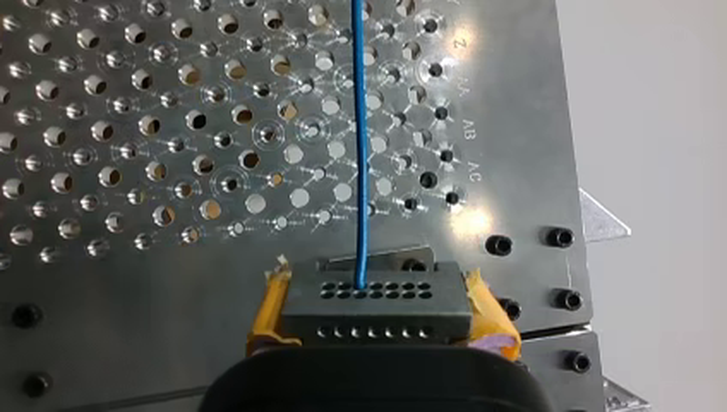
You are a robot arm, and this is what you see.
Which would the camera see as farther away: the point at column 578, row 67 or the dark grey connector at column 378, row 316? The point at column 578, row 67, I'd say.
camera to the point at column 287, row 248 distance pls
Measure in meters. The depth is 0.234 m.
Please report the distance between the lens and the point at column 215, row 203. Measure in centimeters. Looks like 23.1 cm.
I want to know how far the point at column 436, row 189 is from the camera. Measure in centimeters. 24.1 cm.
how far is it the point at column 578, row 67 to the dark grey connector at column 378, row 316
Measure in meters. Looks like 0.216 m.
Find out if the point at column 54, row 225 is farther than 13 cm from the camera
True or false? true
